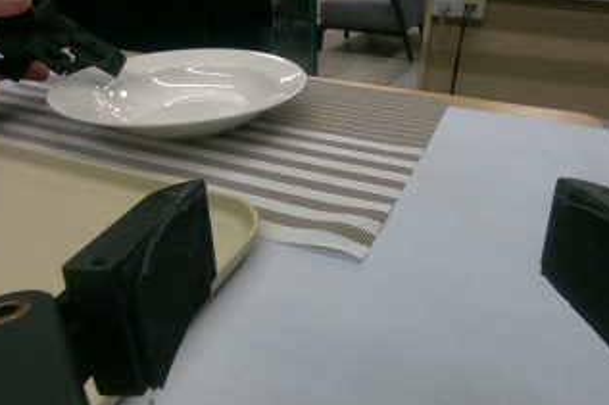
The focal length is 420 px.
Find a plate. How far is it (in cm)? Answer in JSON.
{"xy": [177, 87], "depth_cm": 42.4}
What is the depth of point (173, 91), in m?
0.420
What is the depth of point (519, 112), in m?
0.475
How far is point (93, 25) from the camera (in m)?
1.109
